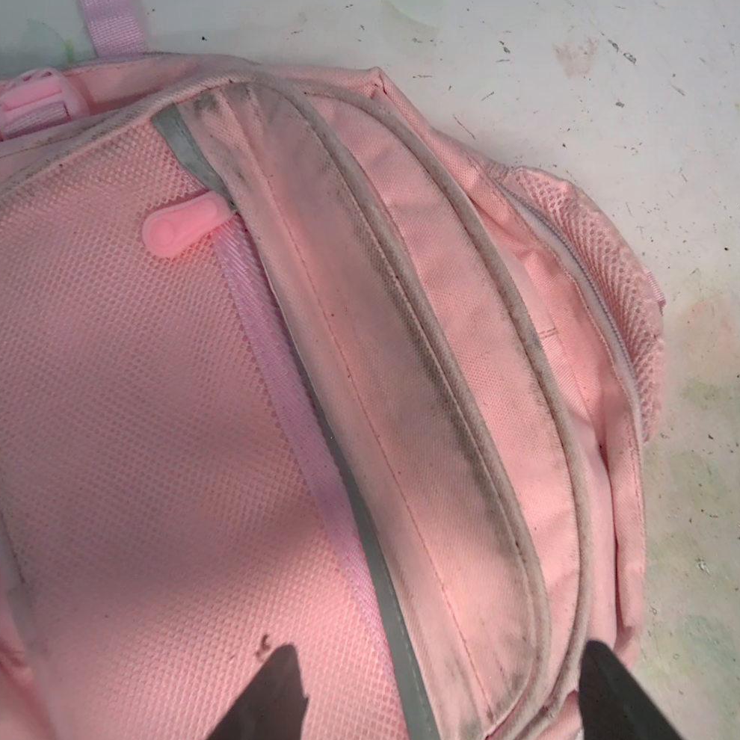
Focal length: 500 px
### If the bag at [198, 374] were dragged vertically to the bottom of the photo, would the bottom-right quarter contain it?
no

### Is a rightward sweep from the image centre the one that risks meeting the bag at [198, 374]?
no

